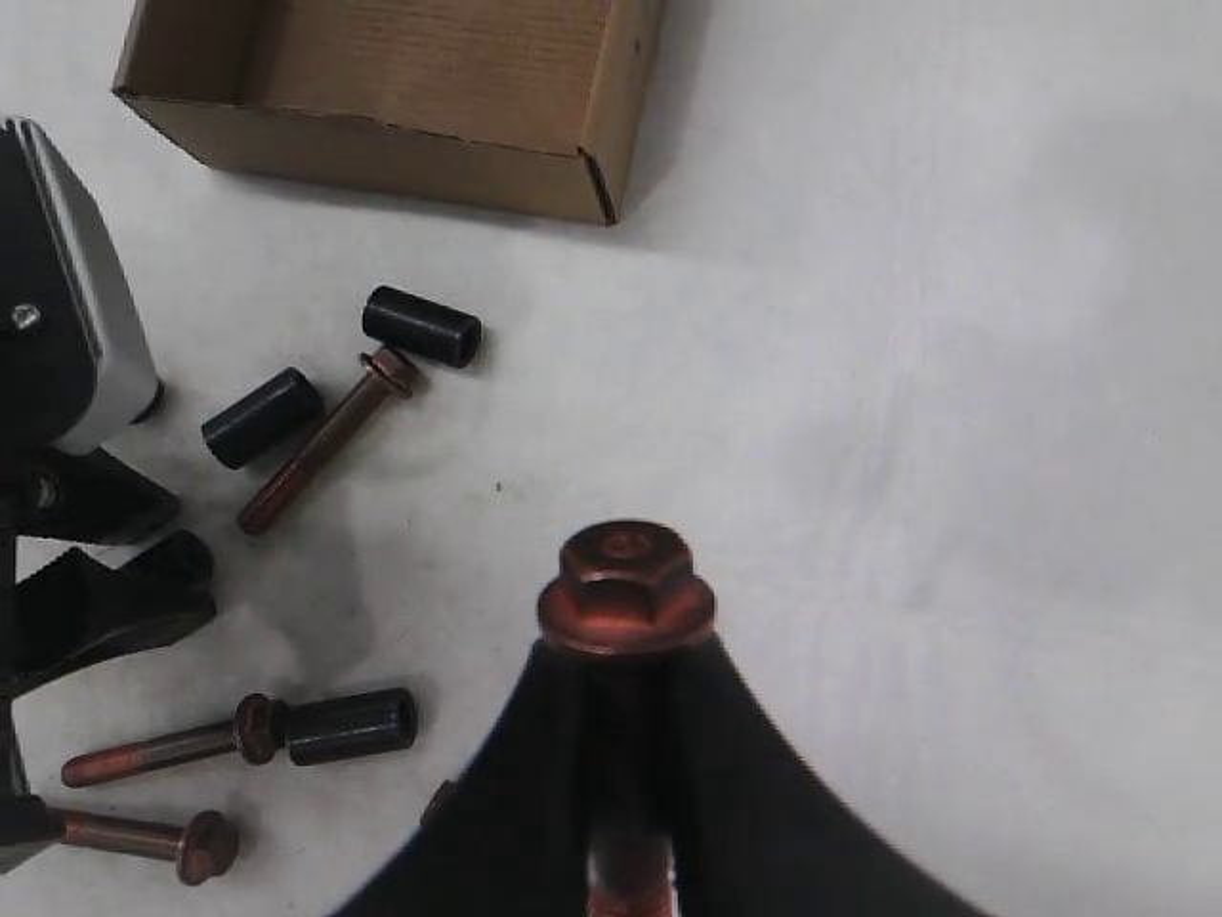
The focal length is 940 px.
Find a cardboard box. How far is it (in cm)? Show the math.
Pixel: (365, 155)
Edge pixels: (125, 40), (641, 114)
Size in the image = √((641 − 125)² + (114 − 40)²) = 521 px
Physical size ≈ 15.2 cm
Distance from the camera = focal length × physical size ÷ size in the image = 940 × 15.2 ÷ 521 = 27.4 cm
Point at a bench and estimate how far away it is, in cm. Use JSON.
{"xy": [955, 383], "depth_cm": 28.0}
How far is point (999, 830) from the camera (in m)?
0.259
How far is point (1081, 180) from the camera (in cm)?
28.6
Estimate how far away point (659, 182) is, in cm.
30.0
